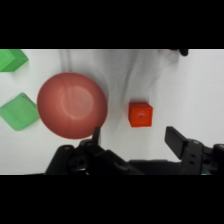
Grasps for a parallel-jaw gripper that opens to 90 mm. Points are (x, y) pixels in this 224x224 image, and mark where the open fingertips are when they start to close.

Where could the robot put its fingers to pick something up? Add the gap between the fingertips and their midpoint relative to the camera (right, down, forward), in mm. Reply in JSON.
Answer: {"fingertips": [[124, 116], [153, 113]], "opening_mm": 83, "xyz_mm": [77, 5, 350]}

